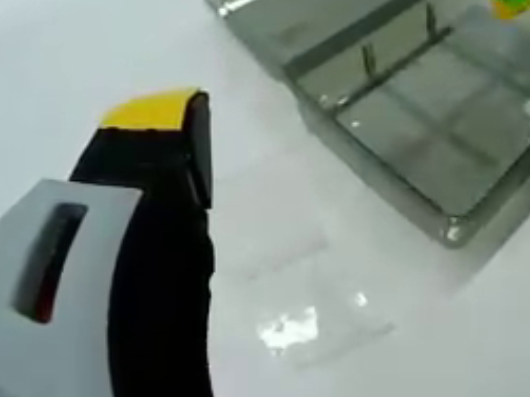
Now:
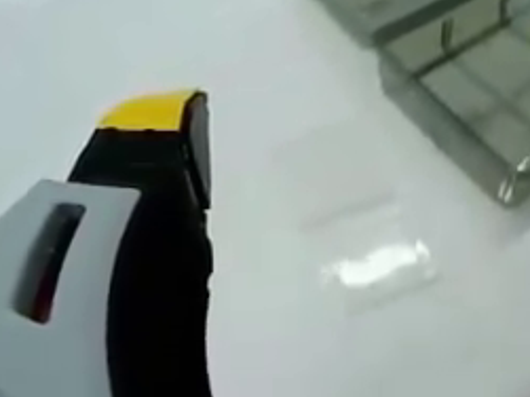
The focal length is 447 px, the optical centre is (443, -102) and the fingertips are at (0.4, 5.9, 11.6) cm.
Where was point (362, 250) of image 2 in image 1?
[300, 303]
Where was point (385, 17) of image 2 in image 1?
[301, 46]
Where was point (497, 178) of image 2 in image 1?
[433, 219]
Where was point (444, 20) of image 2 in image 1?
[363, 44]
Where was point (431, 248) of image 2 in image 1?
[373, 297]
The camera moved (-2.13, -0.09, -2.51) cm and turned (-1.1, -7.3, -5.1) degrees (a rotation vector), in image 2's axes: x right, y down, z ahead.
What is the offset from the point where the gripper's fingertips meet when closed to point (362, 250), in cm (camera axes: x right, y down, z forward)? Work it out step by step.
In image 1: (300, 303)
Lens distortion: too large to triangulate
Depth ~ 15.7 cm
Right of the camera ~ -3.8 cm
Down from the camera ~ 16.3 cm
Offset = (right, down, depth) - fingertips = (-3.8, 16.3, 15.7) - (0.4, 5.9, 11.6) = (-4.2, 10.4, 4.1) cm
If I closed now, would that point be between the fingertips? no
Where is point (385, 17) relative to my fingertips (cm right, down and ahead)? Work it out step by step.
In image 1: (301, 46)
Lens distortion: too large to triangulate
Depth ~ 26.8 cm
Right of the camera ~ -3.6 cm
Down from the camera ~ 7.4 cm
Offset = (right, down, depth) - fingertips = (-3.6, 7.4, 26.8) - (0.4, 5.9, 11.6) = (-4.0, 1.5, 15.2) cm
If I closed now, would that point be between the fingertips? no
